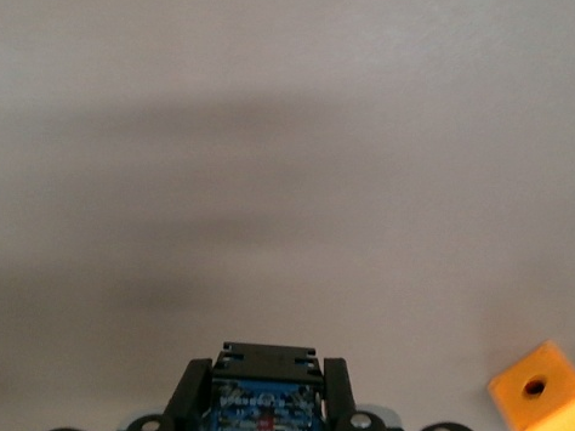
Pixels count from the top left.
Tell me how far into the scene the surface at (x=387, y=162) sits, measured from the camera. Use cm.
approx. 40.0 centimeters
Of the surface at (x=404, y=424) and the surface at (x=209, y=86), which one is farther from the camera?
the surface at (x=404, y=424)
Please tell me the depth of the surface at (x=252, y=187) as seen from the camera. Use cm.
approx. 41.6 centimeters
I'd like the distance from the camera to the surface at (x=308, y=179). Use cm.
approx. 41.0 centimeters
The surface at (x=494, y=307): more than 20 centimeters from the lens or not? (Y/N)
Y
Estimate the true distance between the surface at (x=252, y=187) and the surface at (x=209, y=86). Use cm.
approx. 9.3 centimeters
